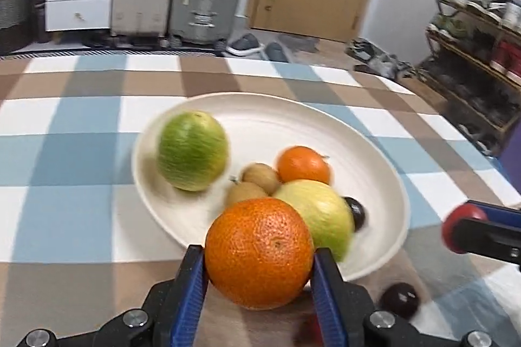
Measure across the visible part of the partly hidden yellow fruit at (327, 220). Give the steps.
Real span ≈ 5.3 cm
Edge pixels: (295, 181), (349, 247)
Span in pixels = √((349 - 295)² + (247 - 181)²) = 85 px
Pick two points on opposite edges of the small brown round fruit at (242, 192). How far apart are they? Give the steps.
Real span ≈ 2.5 cm
Edge pixels: (226, 197), (260, 187)
Span in pixels = √((260 - 226)² + (197 - 187)²) = 35 px
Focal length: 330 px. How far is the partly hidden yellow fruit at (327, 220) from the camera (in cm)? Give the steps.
Distance from the camera = focal length · real span / span in pixels = 330 · 5.3 / 85 = 20.6 cm
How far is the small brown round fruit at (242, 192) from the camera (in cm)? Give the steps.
Distance from the camera = focal length · real span / span in pixels = 330 · 2.5 / 35 = 23.6 cm
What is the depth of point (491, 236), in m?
0.142
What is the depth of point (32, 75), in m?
0.340
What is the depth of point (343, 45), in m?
2.969
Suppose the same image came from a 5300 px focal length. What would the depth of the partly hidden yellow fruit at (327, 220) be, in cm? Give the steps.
Distance from the camera = focal length · real span / span in pixels = 5300 · 5.3 / 85 = 330.5 cm
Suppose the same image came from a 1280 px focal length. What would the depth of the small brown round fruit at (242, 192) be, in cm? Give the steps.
Distance from the camera = focal length · real span / span in pixels = 1280 · 2.5 / 35 = 91.4 cm
